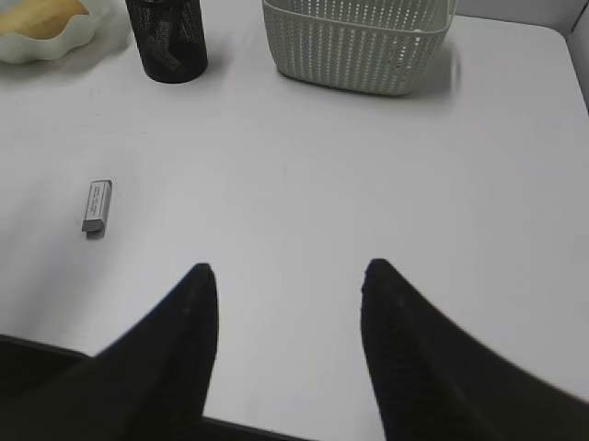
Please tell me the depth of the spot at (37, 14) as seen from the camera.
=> Around 50.8cm.
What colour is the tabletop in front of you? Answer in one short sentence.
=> The tabletop is white.
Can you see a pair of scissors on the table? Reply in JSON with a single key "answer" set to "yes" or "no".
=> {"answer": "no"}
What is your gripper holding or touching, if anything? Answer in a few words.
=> Nothing, it's empty.
